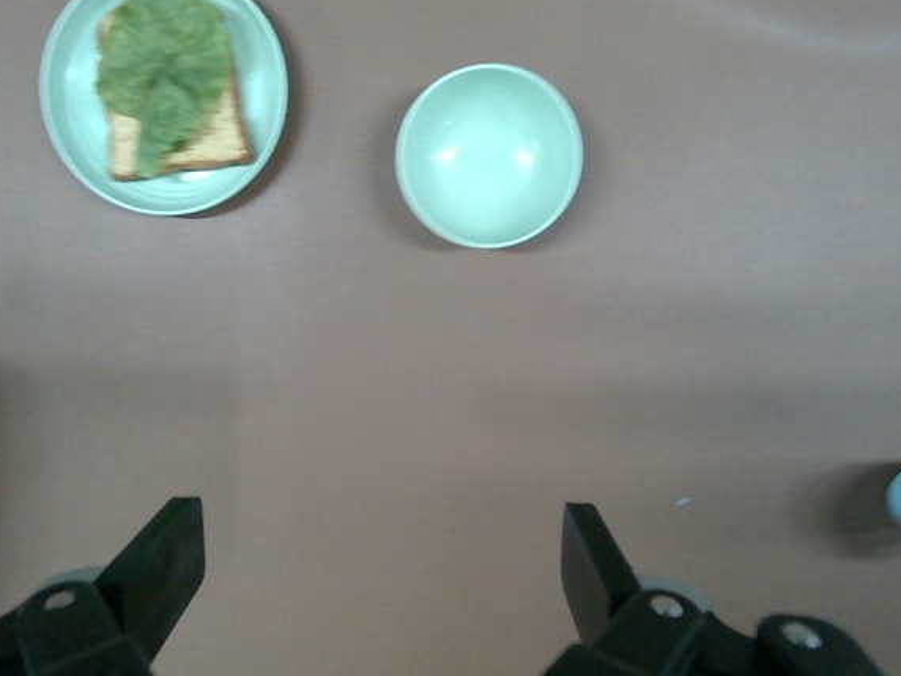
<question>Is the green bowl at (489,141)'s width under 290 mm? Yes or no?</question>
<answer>Yes</answer>
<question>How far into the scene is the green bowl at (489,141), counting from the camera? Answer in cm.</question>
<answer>49.2 cm</answer>
